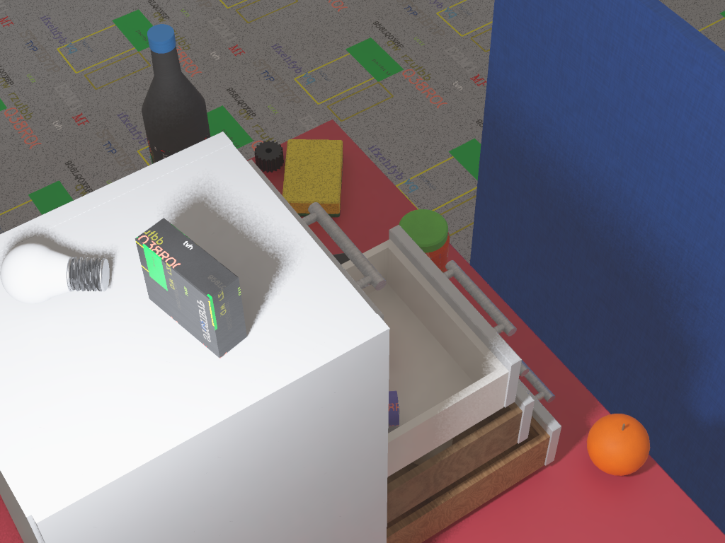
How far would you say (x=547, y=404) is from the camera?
144.0cm

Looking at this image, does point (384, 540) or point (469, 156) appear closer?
point (384, 540)

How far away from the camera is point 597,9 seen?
1.588 meters

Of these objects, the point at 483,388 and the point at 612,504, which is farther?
the point at 612,504

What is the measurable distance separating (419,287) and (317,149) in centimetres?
48.1

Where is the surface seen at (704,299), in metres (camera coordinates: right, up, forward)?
(0.460, -0.038, 1.680)

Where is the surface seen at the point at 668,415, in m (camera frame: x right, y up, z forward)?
(0.465, -0.219, 1.902)

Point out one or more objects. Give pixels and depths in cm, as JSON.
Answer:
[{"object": "sponge", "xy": [314, 175], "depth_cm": 162.6}, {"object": "gear", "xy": [269, 156], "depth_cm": 165.7}]

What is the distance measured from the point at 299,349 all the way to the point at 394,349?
34.4 cm

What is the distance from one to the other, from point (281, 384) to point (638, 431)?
0.589 metres

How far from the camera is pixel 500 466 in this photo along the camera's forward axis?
1.302 meters

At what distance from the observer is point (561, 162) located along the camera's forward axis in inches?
72.08

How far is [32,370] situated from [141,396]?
0.084 metres

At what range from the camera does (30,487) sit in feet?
2.749

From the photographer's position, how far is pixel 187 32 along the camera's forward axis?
9.141ft

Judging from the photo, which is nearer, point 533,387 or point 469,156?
point 533,387

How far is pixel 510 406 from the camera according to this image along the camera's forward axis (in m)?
1.238

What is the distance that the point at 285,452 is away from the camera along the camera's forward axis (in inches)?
37.50
